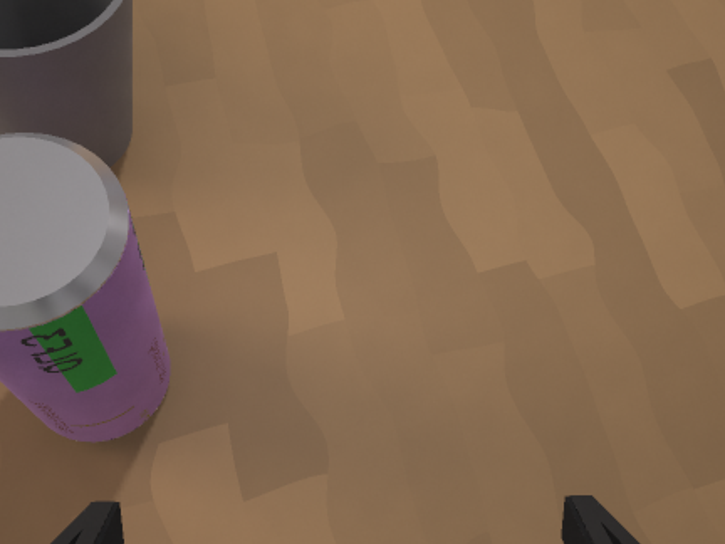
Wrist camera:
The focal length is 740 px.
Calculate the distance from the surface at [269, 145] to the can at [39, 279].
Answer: about 19.3 centimeters
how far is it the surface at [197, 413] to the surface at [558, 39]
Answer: about 27.5 centimeters
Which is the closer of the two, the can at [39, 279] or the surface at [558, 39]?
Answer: the can at [39, 279]
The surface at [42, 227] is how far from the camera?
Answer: about 17.4 centimeters
